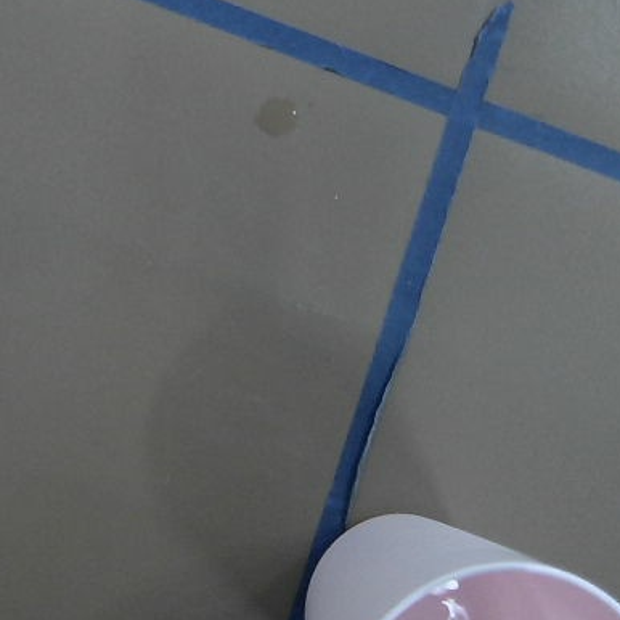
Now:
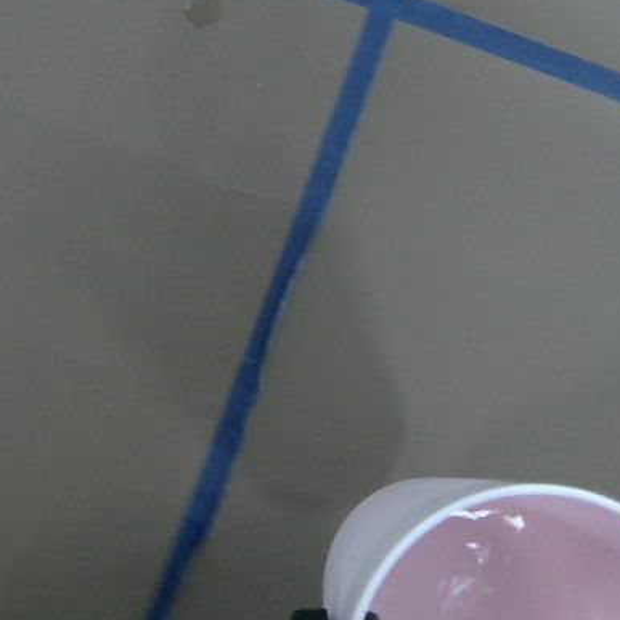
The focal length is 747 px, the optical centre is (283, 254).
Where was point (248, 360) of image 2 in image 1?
[331, 501]
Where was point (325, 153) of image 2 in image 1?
[407, 270]
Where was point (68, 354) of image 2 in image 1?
[132, 501]
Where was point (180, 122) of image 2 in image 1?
[253, 239]
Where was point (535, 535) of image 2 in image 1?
out of view
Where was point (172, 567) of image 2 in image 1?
out of view
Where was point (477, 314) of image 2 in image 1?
[571, 440]
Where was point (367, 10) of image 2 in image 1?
[445, 118]
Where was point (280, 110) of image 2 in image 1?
[359, 224]
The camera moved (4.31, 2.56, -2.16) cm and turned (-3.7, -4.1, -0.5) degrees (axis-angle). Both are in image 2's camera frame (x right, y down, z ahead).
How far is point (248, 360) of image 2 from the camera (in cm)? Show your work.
In image 1: (331, 501)
Lens distortion: small
Corrected for the turn = (331, 501) rotated by (3.7, 4.1, 0.5) degrees = (382, 451)
Shift in x = 382 - 248 = 134 px
Pixels from centre = 382 - 283 = 99 px
Depth = (focal length * move right - pixels from centre * move ahead) / shift = (747 * 4.31 - 99 * (-2.16)) / 134 = (3219.57 - (-213.84)) / 134 = 3433.41 / 134 = 25.6 cm
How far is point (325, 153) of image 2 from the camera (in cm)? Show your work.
In image 1: (407, 270)
Lens distortion: small
Corrected for the turn = (407, 270) rotated by (3.7, 4.1, 0.5) degrees = (463, 223)
Shift in x = 463 - 325 = 138 px
Pixels from centre = 463 - 283 = 180 px
Depth = (focal length * move right - pixels from centre * move ahead) / shift = (747 * 4.31 - 180 * (-2.16)) / 138 = (3219.57 - (-388.8)) / 138 = 3608.37 / 138 = 26.1 cm
